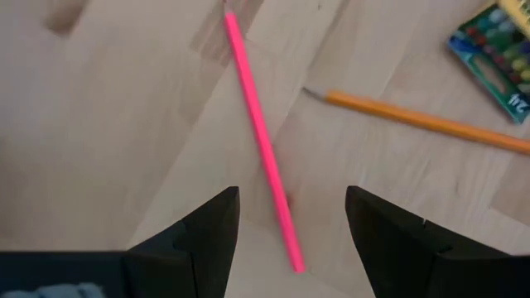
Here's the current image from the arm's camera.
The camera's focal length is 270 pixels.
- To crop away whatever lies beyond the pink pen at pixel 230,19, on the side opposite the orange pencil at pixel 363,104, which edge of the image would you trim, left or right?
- Left.
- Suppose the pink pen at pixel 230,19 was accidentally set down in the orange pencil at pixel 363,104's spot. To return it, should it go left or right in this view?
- Left.
